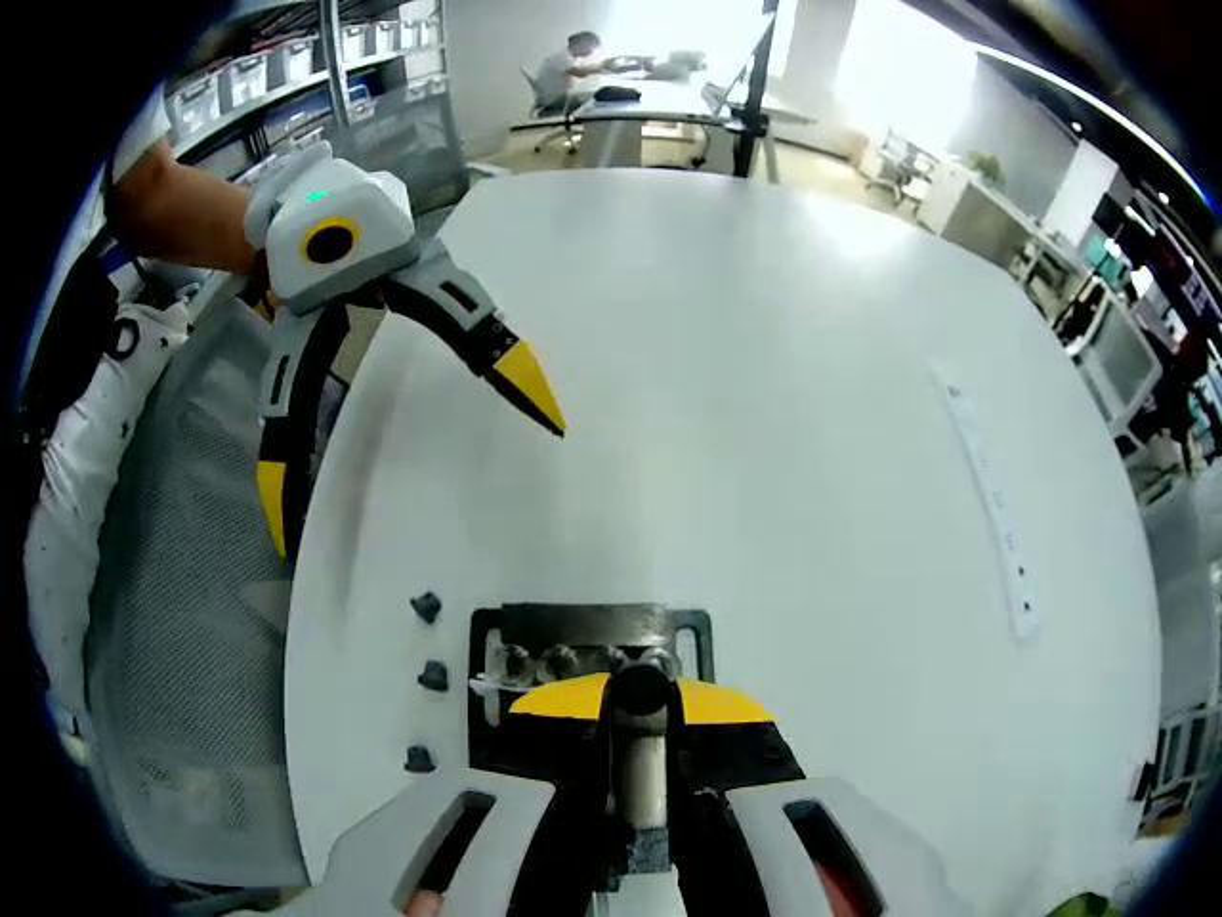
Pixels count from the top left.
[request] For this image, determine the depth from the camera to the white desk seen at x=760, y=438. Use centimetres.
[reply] It's about 28.5 centimetres away.
